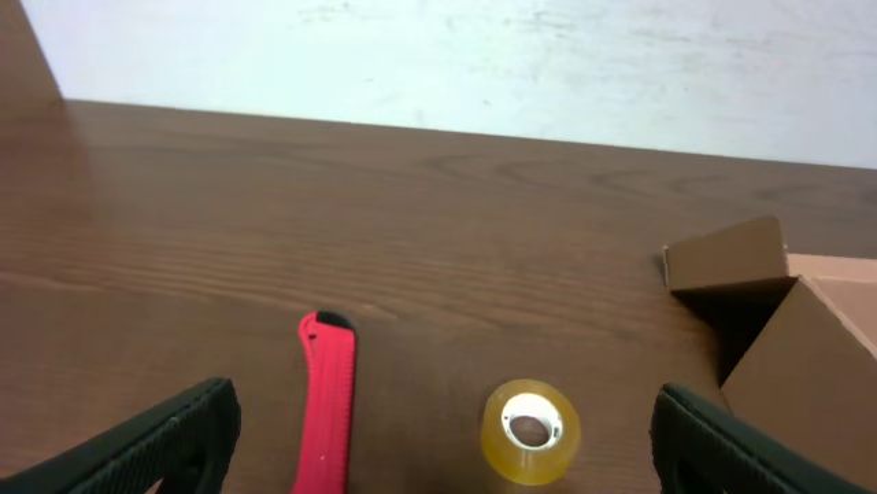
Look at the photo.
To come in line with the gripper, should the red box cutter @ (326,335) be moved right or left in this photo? Right.
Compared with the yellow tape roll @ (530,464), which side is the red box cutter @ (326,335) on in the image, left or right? Left.
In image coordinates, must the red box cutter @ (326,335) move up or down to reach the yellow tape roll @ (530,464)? Down.
